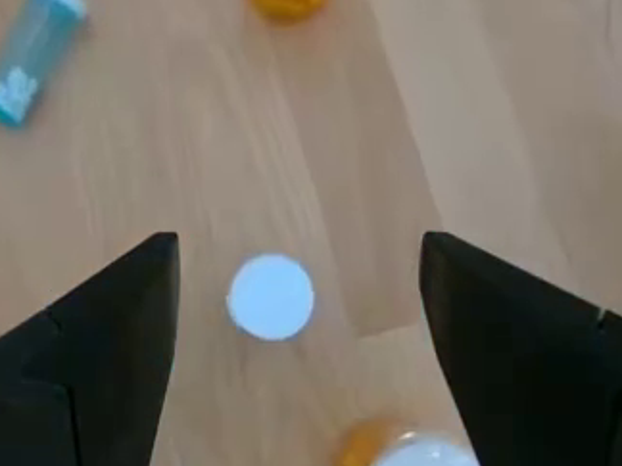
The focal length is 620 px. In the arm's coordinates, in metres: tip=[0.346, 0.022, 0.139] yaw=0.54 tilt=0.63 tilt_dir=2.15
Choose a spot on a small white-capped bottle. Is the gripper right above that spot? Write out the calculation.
Small white-capped bottle: pixel (271, 294)
Going straight down, the gripper lands at: (280, 284)
Gap right in the image ≈ -0.003 m
Gap up in the image ≈ -0.003 m
Image right, in the arm's axes = (cos(yaw), sin(yaw)) = (cos(0.54), sin(0.54)) = (0.858, 0.514)
Image up, in the arm's axes = (-sin(yaw), cos(yaw)) = (-0.514, 0.858)
Move = gap right × image right + gap up × image up = -0.003 × (0.858, 0.514) + (-0.003) × (-0.514, 0.858) = (-0.001, -0.004) m
New position = tip + move = (0.346, 0.022) + (-0.001, -0.004) = (0.345, 0.018) m
Length of the move = √((-0.001)² + (-0.004)²) = 0.004 m
Lined up (within 0.02 m)? 0.004 < 0.02, so yes
